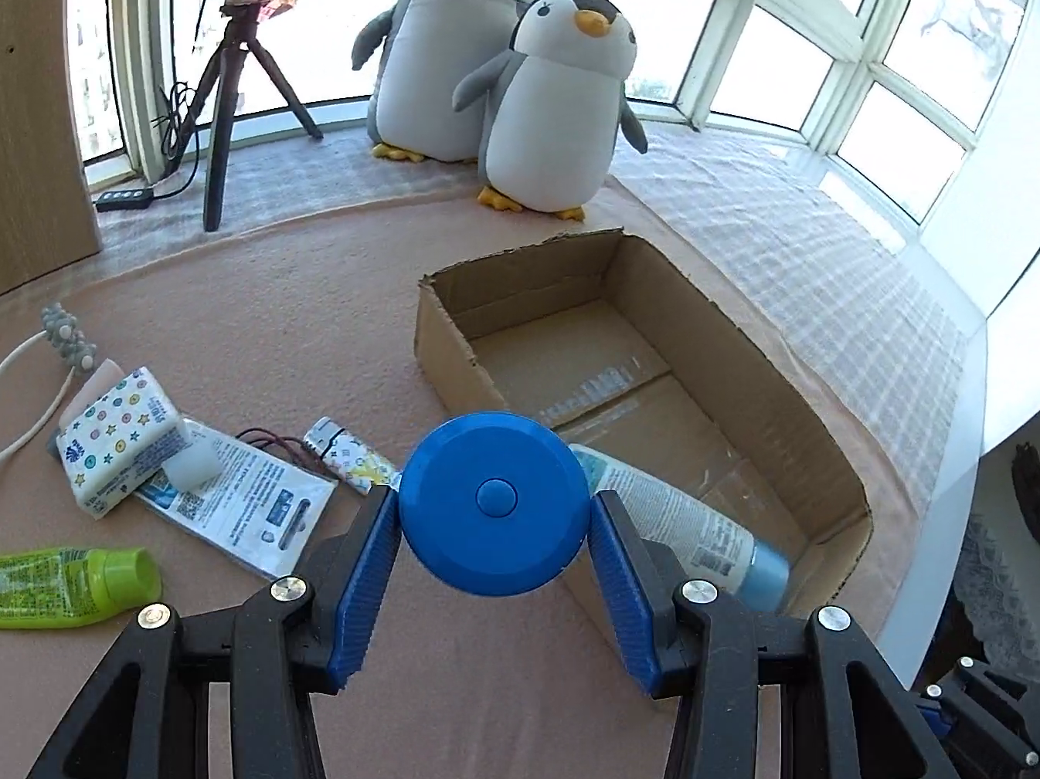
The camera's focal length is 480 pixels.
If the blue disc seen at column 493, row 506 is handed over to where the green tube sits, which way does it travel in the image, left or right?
left
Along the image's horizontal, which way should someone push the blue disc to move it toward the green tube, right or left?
left
